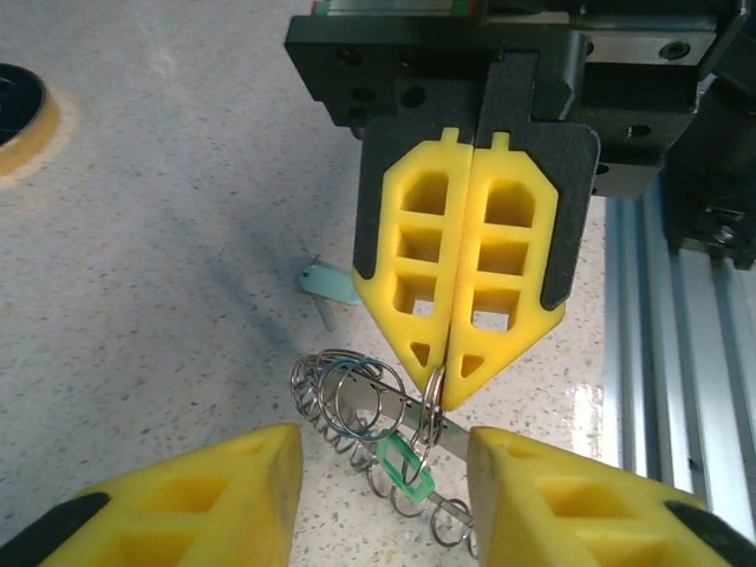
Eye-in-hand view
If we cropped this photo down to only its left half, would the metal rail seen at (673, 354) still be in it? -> no
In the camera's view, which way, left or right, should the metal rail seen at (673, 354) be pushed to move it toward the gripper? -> left
